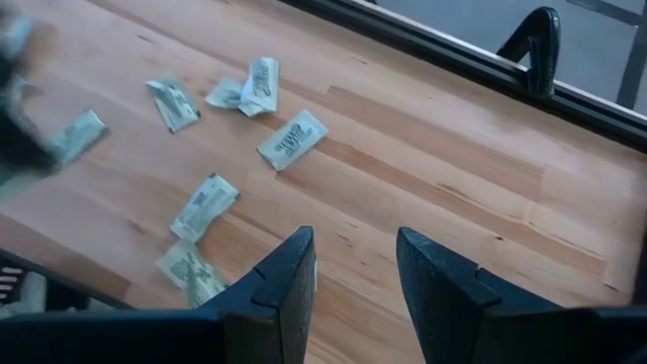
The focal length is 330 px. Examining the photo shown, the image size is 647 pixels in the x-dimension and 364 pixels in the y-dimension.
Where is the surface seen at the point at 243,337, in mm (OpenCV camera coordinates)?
(-11, 20, 42)

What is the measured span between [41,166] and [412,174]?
0.285 meters

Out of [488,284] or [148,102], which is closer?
[488,284]

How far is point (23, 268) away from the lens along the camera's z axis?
269mm

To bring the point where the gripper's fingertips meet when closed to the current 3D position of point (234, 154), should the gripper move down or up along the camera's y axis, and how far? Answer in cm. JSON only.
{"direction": "up", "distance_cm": 4.6}

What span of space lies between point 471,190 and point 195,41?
0.320 metres

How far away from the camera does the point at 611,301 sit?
0.938 feet

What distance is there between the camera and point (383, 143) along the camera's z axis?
32.4 cm

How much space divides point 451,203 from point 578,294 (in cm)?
13.3

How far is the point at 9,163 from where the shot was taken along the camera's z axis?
193mm

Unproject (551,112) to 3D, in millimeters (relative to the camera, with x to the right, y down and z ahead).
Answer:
(226, -72, 333)

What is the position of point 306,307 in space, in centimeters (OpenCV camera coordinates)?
(-0.6, 3.4, 8.9)

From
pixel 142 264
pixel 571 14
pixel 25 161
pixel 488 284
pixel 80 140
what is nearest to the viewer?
pixel 488 284

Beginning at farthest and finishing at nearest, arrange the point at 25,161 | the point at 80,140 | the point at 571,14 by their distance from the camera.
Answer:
the point at 571,14 > the point at 80,140 > the point at 25,161

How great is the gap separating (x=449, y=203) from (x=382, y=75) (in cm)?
14.8

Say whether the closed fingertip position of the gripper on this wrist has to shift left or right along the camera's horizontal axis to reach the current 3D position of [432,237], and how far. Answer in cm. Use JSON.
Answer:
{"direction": "right", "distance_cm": 8.3}

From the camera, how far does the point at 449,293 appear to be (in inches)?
2.79

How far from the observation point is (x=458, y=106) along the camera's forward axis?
338 mm

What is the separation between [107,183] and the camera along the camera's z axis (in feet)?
0.997

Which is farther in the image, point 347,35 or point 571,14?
point 571,14

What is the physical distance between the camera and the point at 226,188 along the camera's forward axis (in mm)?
306

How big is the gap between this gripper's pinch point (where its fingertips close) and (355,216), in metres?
0.194

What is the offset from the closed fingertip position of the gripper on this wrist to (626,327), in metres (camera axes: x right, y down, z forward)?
(0.023, -0.002, -0.072)

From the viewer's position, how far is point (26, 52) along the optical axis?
1.113 ft

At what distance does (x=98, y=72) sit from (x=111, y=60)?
18mm

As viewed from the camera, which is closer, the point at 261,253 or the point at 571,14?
the point at 261,253

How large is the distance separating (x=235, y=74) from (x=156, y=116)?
0.089 m
